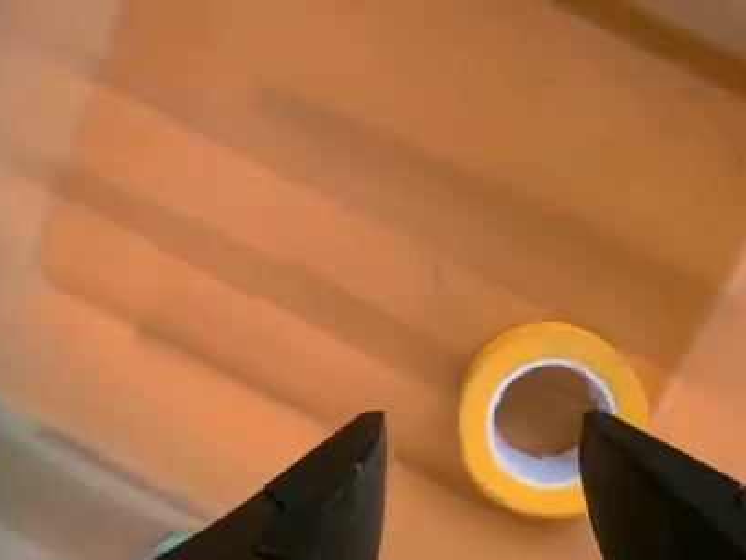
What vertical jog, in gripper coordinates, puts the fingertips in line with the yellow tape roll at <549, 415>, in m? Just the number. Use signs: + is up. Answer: -0.048
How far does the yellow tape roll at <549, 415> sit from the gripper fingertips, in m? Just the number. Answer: 0.112
